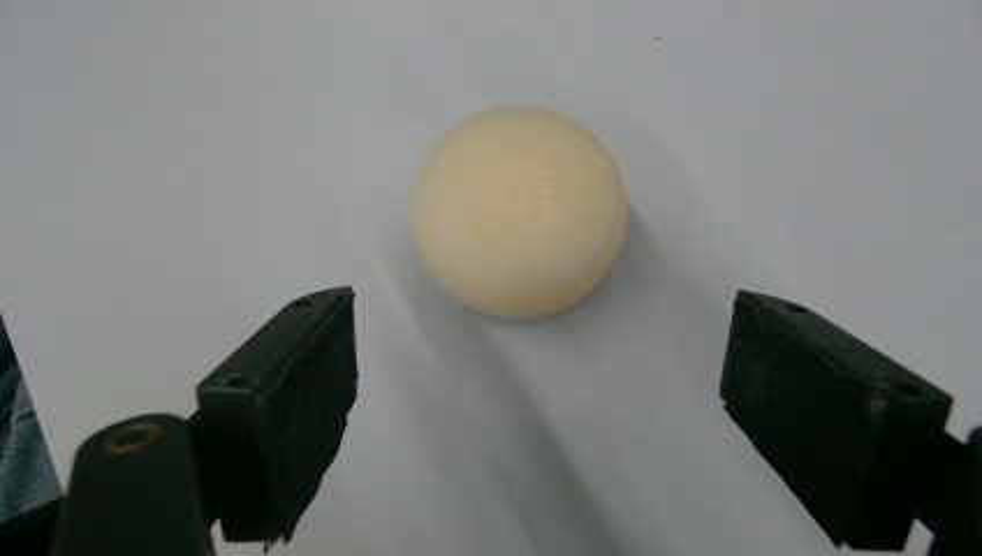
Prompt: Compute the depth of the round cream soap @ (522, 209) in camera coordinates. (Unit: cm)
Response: 14.5

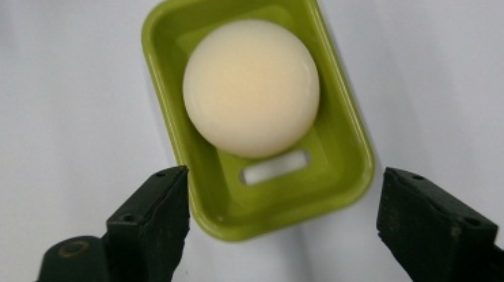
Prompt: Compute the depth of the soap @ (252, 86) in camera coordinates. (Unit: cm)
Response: 13.4

